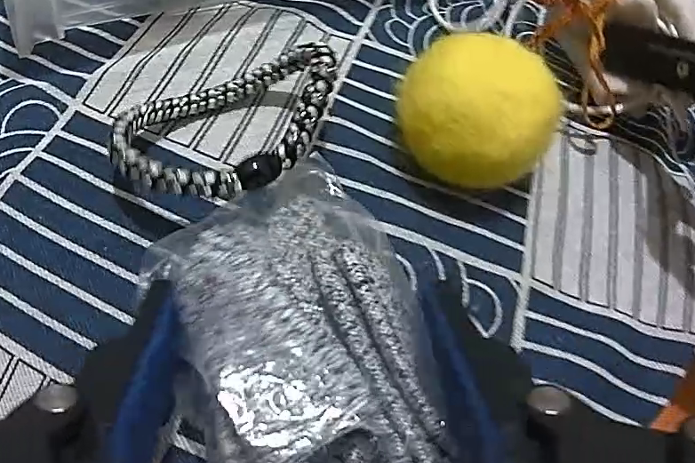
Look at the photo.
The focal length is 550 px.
[request] To pick up the yellow ball at (479, 114), how wide is it across, in centimeters?
[reply] 4.5
